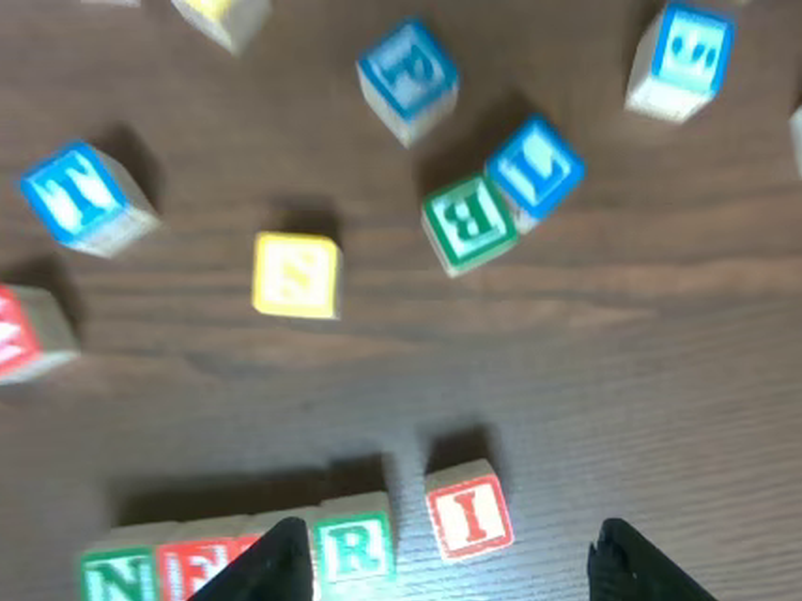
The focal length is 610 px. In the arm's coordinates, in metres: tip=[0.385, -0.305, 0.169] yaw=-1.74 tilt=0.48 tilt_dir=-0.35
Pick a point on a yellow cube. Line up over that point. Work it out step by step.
Yellow cube: pixel (297, 265)
Where the gripper would land: (406, 419)
Error right in the picture: about -0.044 m
Error up in the picture: about 0.063 m
Picture right, in the arm's axes = (cos(yaw), sin(yaw)) = (cos(-1.74), sin(-1.74)) = (-0.168, -0.986)
Picture up, in the arm's axes = (-sin(yaw), cos(yaw)) = (0.986, -0.168)
Move = error right * picture right + error up * picture up = -0.044 * (-0.168, -0.986) + 0.063 * (0.986, -0.168) = (0.070, 0.033) m
Target = tip + move = (0.385, -0.305) + (0.070, 0.033) = (0.455, -0.272) m
Distance to move = sqrt(0.070^2 + 0.033^2) = 0.077 m
Already lined up (within 0.02 m)? 0.077 >= 0.02, so no
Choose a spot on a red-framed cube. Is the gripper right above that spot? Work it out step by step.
Red-framed cube: pixel (464, 494)
Where the gripper would land: (406, 419)
Error right in the picture: about 0.022 m
Error up in the picture: about -0.026 m
Picture right, in the arm's axes = (cos(yaw), sin(yaw)) = (cos(-1.74), sin(-1.74)) = (-0.168, -0.986)
Picture up, in the arm's axes = (-sin(yaw), cos(yaw)) = (0.986, -0.168)
Move = error right * picture right + error up * picture up = 0.022 * (-0.168, -0.986) + (-0.026) * (0.986, -0.168) = (-0.029, -0.017) m
Target = tip + move = (0.385, -0.305) + (-0.029, -0.017) = (0.356, -0.322) m
Distance to move = sqrt((-0.029)^2 + (-0.017)^2) = 0.034 m
Lined up (within 0.02 m)? 0.034 >= 0.02, so no
